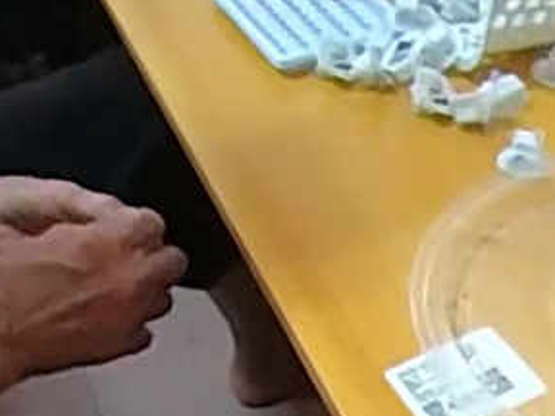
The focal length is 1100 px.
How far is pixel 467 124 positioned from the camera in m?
0.650

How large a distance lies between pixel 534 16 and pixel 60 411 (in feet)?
2.168

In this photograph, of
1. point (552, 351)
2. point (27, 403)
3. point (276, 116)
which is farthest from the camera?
point (27, 403)

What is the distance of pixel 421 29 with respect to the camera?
0.701 meters

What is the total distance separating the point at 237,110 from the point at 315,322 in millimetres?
206

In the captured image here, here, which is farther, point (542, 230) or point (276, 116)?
point (276, 116)

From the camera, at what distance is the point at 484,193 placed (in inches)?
23.26

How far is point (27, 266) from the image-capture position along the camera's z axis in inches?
23.08

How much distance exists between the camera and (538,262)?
55.6 cm

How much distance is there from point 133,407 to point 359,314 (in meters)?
0.694

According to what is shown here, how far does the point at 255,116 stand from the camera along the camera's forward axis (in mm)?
691

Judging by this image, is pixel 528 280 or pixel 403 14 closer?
pixel 528 280

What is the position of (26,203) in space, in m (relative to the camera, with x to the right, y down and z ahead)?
(-0.164, -0.003, 0.747)

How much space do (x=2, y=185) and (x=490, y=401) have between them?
399 millimetres

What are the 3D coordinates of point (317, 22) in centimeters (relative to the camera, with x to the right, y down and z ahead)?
(2.8, -12.8, 76.1)

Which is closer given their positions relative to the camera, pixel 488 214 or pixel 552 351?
pixel 552 351

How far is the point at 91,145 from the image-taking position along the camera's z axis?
0.876m

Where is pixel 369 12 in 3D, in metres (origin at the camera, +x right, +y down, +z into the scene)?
(0.064, -0.137, 0.773)

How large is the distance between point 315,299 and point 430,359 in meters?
0.072

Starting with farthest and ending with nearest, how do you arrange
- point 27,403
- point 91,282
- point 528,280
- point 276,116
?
point 27,403, point 276,116, point 91,282, point 528,280

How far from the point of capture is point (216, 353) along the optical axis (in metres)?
1.210

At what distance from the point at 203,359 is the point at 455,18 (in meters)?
0.586

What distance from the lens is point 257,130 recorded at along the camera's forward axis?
0.678 meters
